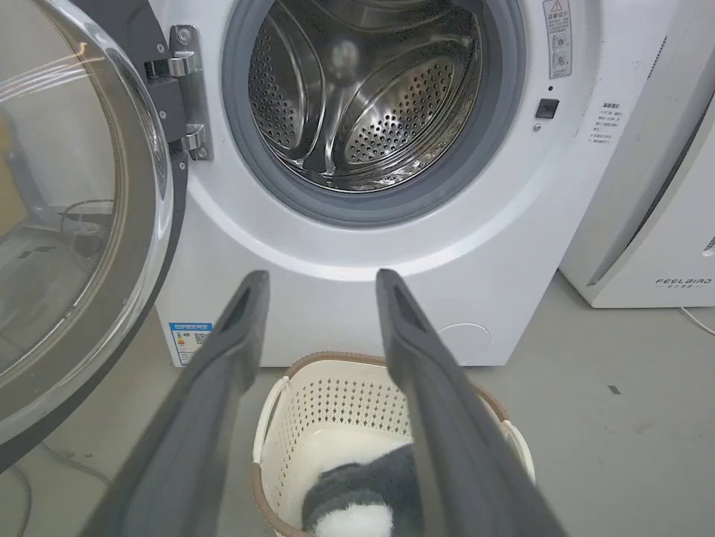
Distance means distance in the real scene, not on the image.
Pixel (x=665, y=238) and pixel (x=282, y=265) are 77 cm apart.
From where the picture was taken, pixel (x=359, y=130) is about 77 cm away.
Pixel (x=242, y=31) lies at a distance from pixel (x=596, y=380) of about 84 cm.
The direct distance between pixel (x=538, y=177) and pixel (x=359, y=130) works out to 41 cm.
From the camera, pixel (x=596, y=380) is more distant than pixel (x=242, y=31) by 38 cm.
